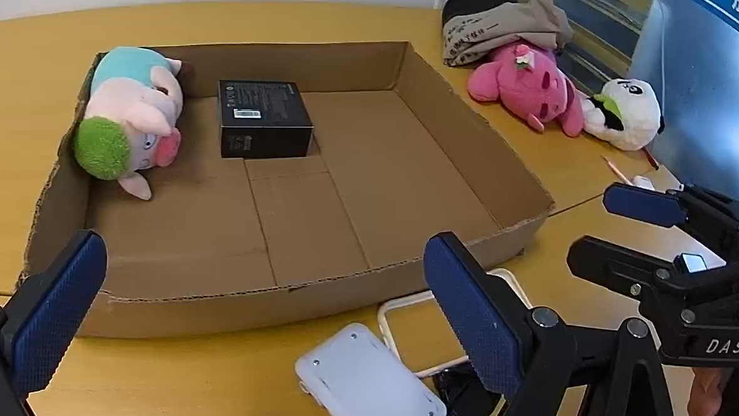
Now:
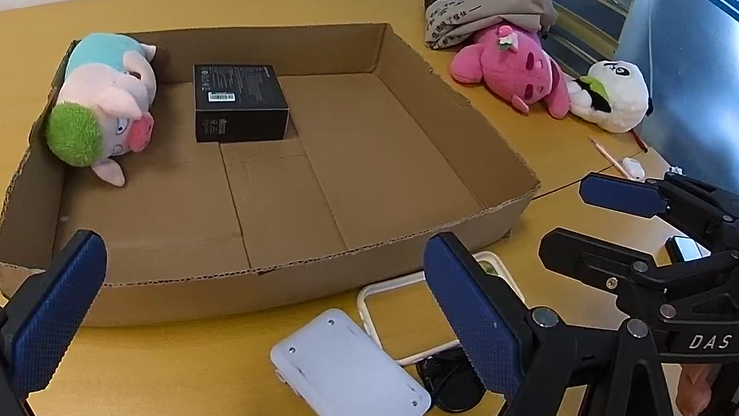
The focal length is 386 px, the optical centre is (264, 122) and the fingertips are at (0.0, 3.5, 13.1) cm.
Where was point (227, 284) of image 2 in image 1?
[254, 300]
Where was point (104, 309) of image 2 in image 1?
[135, 322]
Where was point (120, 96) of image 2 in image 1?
[149, 112]
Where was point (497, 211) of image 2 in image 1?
[514, 231]
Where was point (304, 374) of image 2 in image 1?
[327, 385]
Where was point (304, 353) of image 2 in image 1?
[328, 365]
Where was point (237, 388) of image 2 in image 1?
[262, 398]
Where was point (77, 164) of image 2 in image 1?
[105, 178]
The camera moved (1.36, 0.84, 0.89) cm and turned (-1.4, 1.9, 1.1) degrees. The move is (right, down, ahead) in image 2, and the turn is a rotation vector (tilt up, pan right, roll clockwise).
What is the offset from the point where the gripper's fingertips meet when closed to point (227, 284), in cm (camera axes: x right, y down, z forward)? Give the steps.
In image 1: (254, 300)
Lens distortion: too large to triangulate
Depth ≈ 21.6 cm
Right of the camera ≈ -2.2 cm
Down from the camera ≈ 9.7 cm
From the fingertips = (right, down, depth) - fingertips = (-2.2, 9.7, 21.6) - (0.0, 3.5, 13.1) = (-2.2, 6.2, 8.5) cm
Would the fingertips close on that exact spot? no
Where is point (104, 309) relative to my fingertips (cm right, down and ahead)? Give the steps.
In image 1: (135, 322)
Lens distortion: too large to triangulate
Depth ≈ 21.5 cm
Right of the camera ≈ -10.5 cm
Down from the camera ≈ 12.2 cm
From the fingertips = (right, down, depth) - fingertips = (-10.5, 12.2, 21.5) - (0.0, 3.5, 13.1) = (-10.5, 8.7, 8.4) cm
Would the fingertips close on that exact spot? no
